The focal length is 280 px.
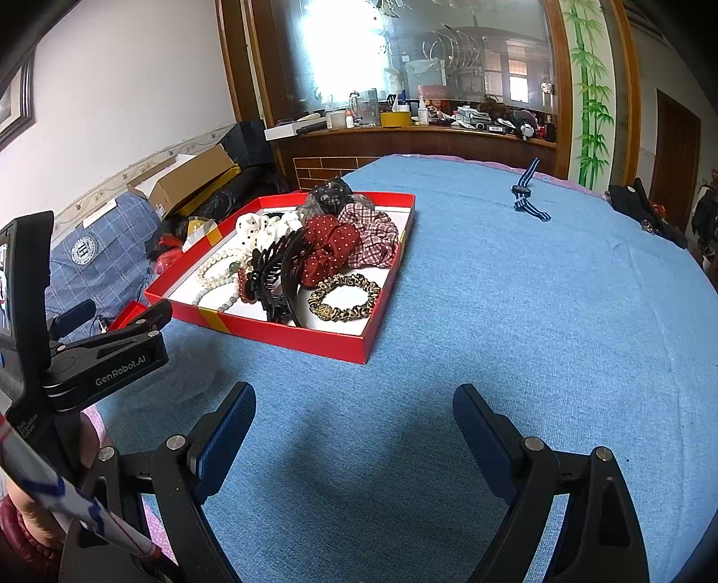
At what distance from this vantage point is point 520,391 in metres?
0.158

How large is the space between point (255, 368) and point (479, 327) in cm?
18.1

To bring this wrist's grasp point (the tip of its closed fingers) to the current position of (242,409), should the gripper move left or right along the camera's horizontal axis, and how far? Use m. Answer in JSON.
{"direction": "left", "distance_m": 0.043}

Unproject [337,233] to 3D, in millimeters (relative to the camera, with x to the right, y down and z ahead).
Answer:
(-16, -70, 247)

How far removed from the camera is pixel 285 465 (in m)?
0.144

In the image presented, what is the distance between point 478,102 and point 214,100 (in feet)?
4.702

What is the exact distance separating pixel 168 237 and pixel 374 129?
0.835m

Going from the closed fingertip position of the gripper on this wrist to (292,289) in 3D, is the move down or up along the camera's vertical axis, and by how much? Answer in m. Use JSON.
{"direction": "up", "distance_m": 0.053}

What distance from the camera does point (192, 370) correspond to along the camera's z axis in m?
0.206

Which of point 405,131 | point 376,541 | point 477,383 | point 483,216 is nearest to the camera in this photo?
point 376,541

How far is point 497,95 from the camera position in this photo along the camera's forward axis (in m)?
0.636

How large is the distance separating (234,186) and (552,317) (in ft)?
3.768

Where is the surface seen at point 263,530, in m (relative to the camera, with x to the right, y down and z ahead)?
(-0.051, 0.124, 0.112)

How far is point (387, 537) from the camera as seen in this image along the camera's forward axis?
10.6cm

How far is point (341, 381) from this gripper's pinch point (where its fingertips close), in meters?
0.060

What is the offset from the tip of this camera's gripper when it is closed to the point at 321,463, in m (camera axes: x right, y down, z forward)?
(-0.020, 0.054, 0.014)

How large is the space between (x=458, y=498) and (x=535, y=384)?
0.097 meters

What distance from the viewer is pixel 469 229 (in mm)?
332

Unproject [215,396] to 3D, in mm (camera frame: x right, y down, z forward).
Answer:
(-107, 67, 185)

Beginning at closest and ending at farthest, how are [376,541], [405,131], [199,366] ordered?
1. [376,541]
2. [199,366]
3. [405,131]

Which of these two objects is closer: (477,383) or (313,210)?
(477,383)

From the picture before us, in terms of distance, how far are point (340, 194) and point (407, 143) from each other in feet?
2.168

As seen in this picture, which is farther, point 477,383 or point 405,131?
point 405,131

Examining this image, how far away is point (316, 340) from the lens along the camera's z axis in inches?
7.60

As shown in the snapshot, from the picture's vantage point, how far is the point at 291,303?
0.210 m

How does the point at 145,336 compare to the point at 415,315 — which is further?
the point at 415,315

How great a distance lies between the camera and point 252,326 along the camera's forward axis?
20.8cm
